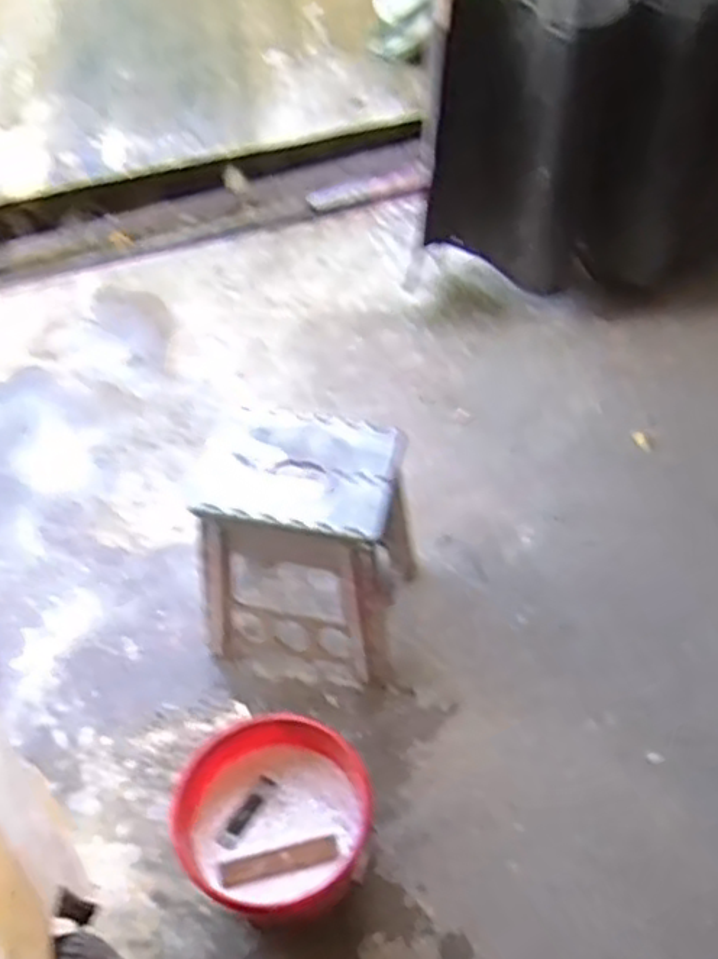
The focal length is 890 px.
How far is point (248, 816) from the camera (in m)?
1.240
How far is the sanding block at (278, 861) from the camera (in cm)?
120.6
